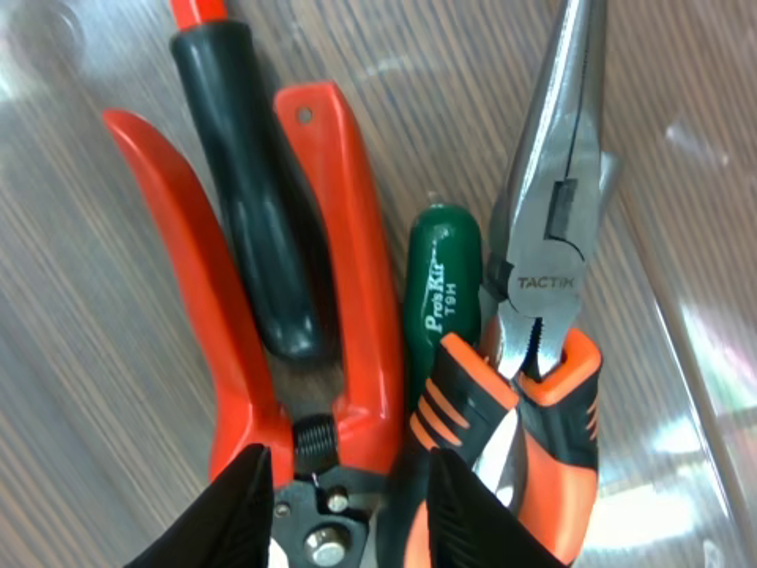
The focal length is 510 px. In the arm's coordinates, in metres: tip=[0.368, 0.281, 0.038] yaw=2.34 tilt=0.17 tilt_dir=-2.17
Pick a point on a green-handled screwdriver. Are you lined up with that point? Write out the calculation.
Green-handled screwdriver: pixel (445, 242)
Going straight down, the gripper lands at: (351, 409)
Error right in the picture ≈ 0.020 m
Error up in the picture ≈ 0.038 m
Picture right, in the arm's axes = (cos(yaw), sin(yaw)) = (cos(2.34), sin(2.34)) = (-0.696, 0.718)
Picture up, in the arm's axes = (-sin(yaw), cos(yaw)) = (-0.718, -0.696)
Move = error right × picture right + error up × picture up = 0.020 × (-0.696, 0.718) + 0.038 × (-0.718, -0.696) = (-0.041, -0.012) m
Target = tip + move = (0.368, 0.281) + (-0.041, -0.012) = (0.327, 0.269) m
Length of the move = √((-0.041)² + (-0.012)²) = 0.043 m
Lined up (within 0.02 m)? 0.043 ≥ 0.02, so no
